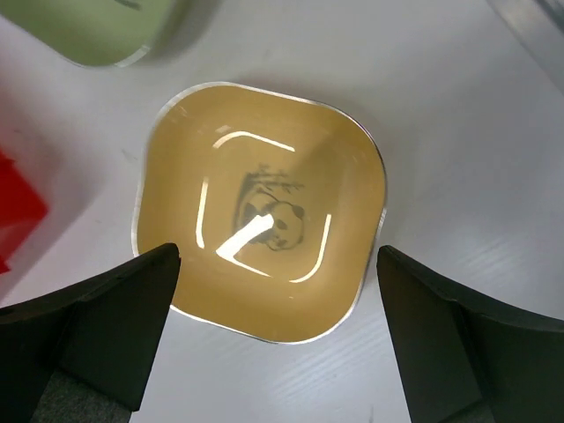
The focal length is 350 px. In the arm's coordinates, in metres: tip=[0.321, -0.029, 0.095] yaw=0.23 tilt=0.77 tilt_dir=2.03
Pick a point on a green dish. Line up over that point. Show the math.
Green dish: pixel (97, 33)
Going straight down, the gripper lands at: (308, 223)
Gap right in the picture ~ -0.147 m
Gap up in the picture ~ 0.128 m
Picture right, in the arm's axes = (cos(yaw), sin(yaw)) = (cos(0.23), sin(0.23)) = (0.974, 0.228)
Picture up, in the arm's axes = (-sin(yaw), cos(yaw)) = (-0.228, 0.974)
Move = gap right * picture right + gap up * picture up = -0.147 * (0.974, 0.228) + 0.128 * (-0.228, 0.974) = (-0.172, 0.091) m
New position = tip + move = (0.321, -0.029) + (-0.172, 0.091) = (0.149, 0.062) m
Distance to move = sqrt((-0.172)**2 + 0.091**2) = 0.195 m
Already lined up (within 0.02 m)? 0.195 >= 0.02, so no
